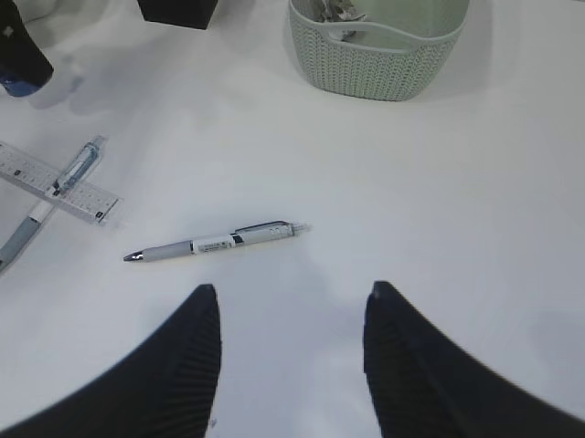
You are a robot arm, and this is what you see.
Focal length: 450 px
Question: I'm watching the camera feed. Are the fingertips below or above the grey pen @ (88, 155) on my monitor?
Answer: below

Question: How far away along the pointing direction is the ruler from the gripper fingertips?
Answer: approximately 260 mm

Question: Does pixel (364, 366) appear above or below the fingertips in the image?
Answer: below

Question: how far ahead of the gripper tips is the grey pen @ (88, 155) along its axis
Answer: approximately 294 mm

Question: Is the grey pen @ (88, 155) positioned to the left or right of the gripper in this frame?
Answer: left

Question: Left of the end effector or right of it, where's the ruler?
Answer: left

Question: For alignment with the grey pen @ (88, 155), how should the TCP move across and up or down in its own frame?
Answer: left: 177 mm / down: 58 mm

